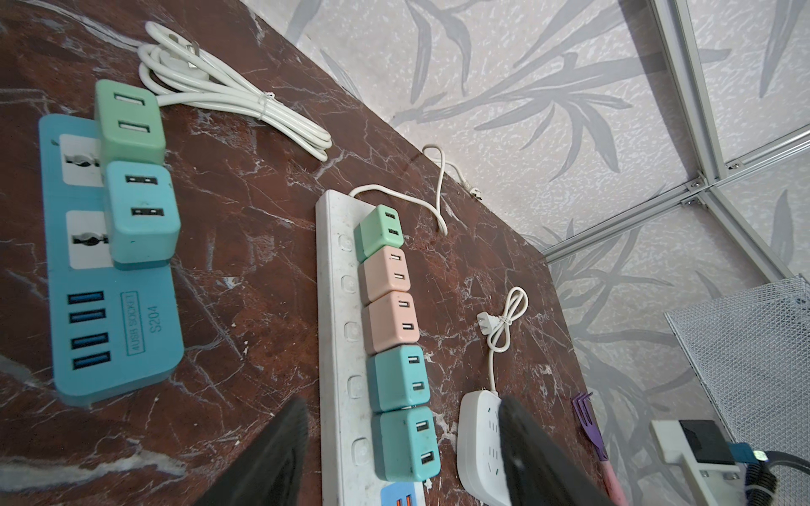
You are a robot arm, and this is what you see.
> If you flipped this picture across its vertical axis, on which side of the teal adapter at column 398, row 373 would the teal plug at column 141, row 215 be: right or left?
Right.
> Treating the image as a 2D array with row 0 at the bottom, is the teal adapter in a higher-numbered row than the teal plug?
No.
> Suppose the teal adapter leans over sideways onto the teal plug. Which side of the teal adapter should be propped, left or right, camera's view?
Left.
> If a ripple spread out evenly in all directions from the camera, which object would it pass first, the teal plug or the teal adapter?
The teal plug.
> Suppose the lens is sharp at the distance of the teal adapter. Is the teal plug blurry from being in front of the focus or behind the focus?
In front of the focus.
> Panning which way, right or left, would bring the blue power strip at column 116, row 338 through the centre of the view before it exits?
Left.
